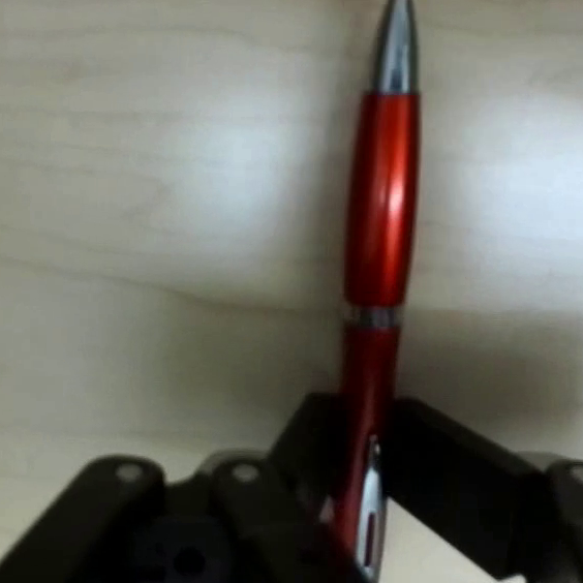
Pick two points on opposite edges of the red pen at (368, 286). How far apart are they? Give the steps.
True size ≈ 1.1 cm
Edge pixels: (344, 284), (406, 290)
Size in pixels = √((406 - 344)² + (290 - 284)²) = 62 px
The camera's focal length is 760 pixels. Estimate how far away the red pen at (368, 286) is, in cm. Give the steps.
Distance = focal length × true size / size in pixels = 760 × 1.1 / 62 = 13.5 cm
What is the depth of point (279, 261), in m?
0.148
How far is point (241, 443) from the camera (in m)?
0.164
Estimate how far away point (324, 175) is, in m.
0.141
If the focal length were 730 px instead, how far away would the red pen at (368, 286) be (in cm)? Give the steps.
Distance = focal length × true size / size in pixels = 730 × 1.1 / 62 = 13.0 cm
